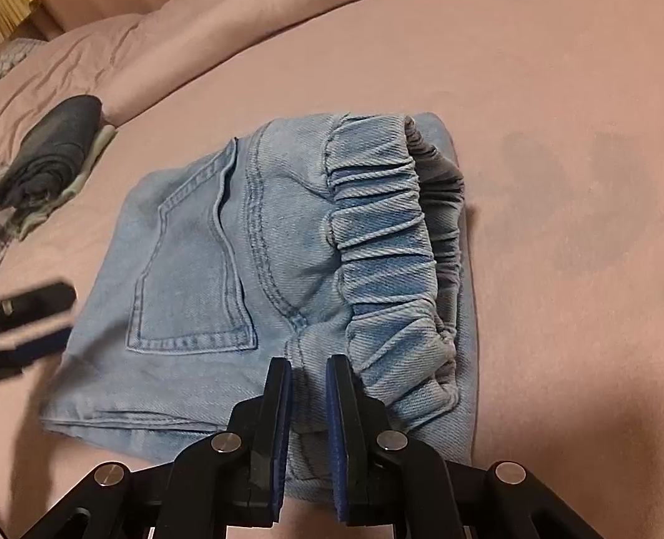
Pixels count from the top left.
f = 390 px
the surface at (138, 329) depth estimate ... 19 cm
the surface at (468, 363) depth estimate ... 12 cm
the surface at (623, 119) depth estimate ... 15 cm
the surface at (92, 5) depth estimate ... 104 cm
the surface at (573, 404) depth estimate ... 10 cm
the surface at (219, 478) depth estimate ... 7 cm
the surface at (128, 347) depth estimate ... 18 cm
